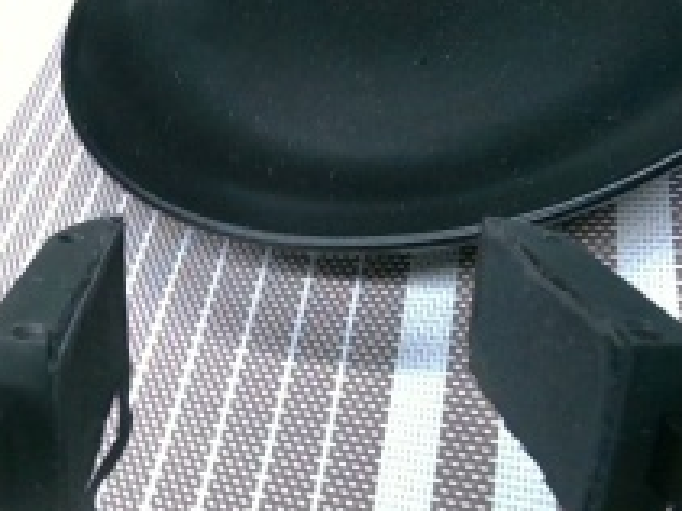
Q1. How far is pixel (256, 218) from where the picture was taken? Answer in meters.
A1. About 0.164 meters.

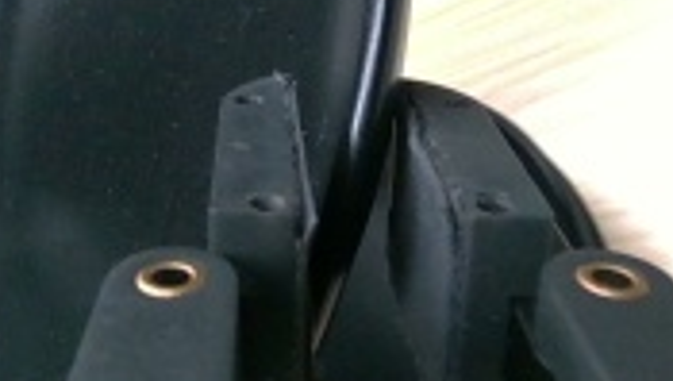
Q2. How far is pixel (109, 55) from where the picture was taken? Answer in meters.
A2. About 0.204 meters.

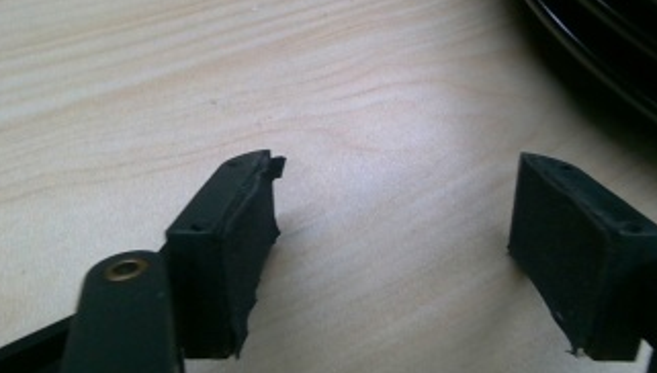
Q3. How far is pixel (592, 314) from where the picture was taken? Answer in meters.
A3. About 0.066 meters.

